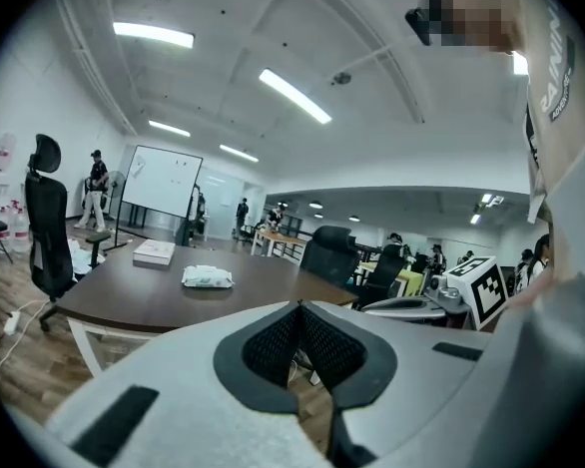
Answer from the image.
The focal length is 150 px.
Is the whiteboard at (165, 182) at less than 10 feet from the camera? Return a boolean. true
Is the surface at (408, 151) at less than 3.5 feet from the camera? Return a boolean. false
Is the surface at (264, 119) at less than 5 feet from the camera? Return a boolean. false
Is the surface at (325, 182) at less than 20 feet from the camera? Return a boolean. true
Is the surface at (303, 156) at less than 30 feet from the camera? Return a boolean. true
